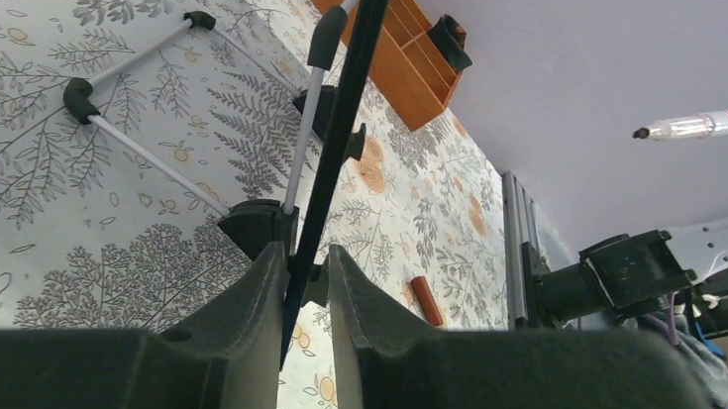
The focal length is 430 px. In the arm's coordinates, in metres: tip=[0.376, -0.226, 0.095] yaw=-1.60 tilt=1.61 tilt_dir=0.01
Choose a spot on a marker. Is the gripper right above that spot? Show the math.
Marker: pixel (707, 124)
Where the gripper would land: (181, 336)
Offset right in the picture ≈ 0.103 m
Offset up in the picture ≈ 0.046 m
Picture right, in the arm's axes = (cos(yaw), sin(yaw)) = (cos(-1.60), sin(-1.60)) = (-0.029, -1.000)
Picture up, in the arm's axes = (-sin(yaw), cos(yaw)) = (1.000, -0.029)
Move = offset right × picture right + offset up × picture up = 0.103 × (-0.029, -1.000) + 0.046 × (1.000, -0.029) = (0.043, -0.104) m
Goal = tip + move = (0.376, -0.226) + (0.043, -0.104) = (0.419, -0.330) m
Length of the move = √(0.043² + (-0.104)²) = 0.113 m
Lined up (within 0.02 m)? 0.113 ≥ 0.02, so no
